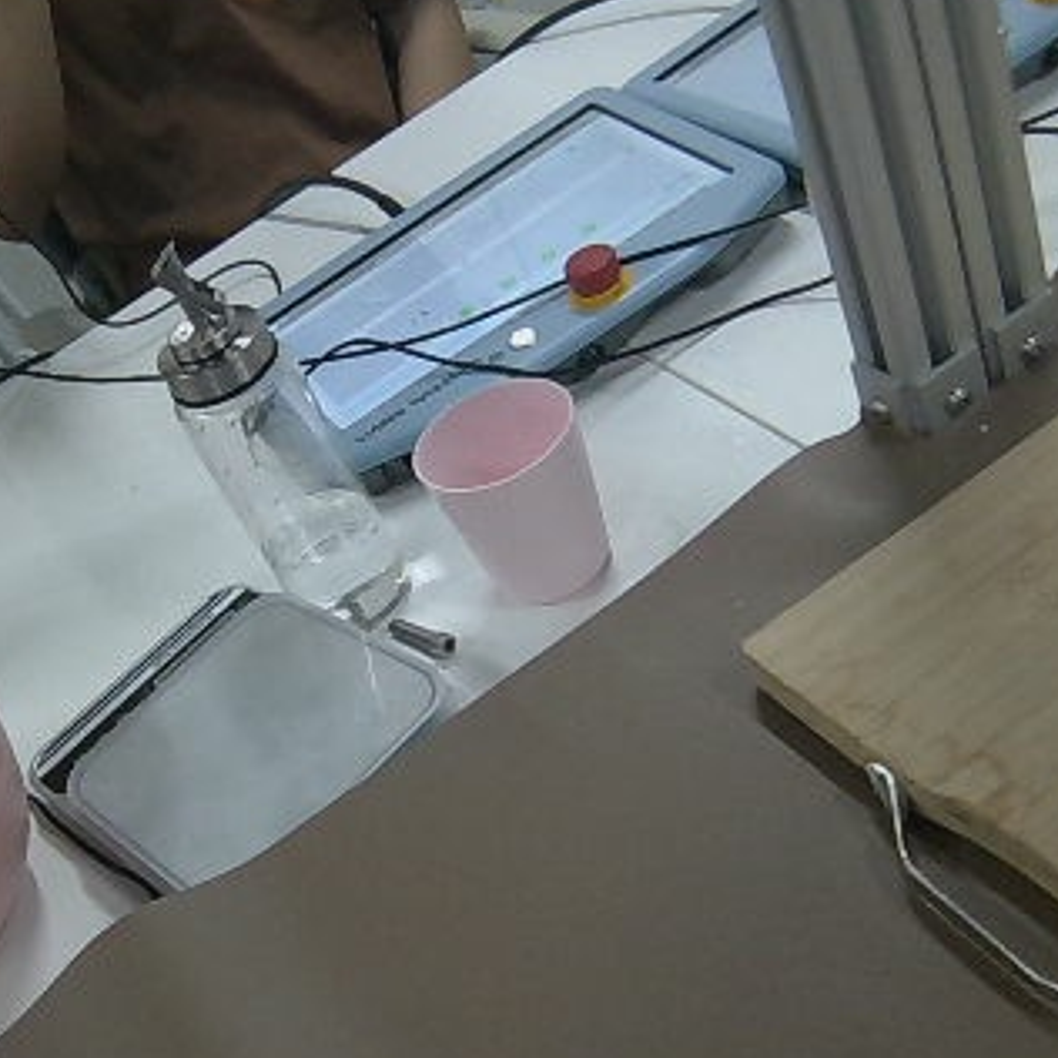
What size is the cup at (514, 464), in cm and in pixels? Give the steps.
Real size: about 9.9 cm
Edges: (467, 399), (595, 575)
Size in the image = sqrt((595 - 467)^2 + (575 - 399)^2) = 218 px
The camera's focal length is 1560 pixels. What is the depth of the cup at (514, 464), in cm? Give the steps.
Distance from the camera = focal length * real size / size in the image = 1560 * 9.9 / 218 = 70.8 cm
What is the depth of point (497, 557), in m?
0.694
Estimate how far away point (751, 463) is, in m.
0.729
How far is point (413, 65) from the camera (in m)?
1.349
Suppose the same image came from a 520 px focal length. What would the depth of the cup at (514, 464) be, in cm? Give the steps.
Distance from the camera = focal length * real size / size in the image = 520 * 9.9 / 218 = 23.6 cm
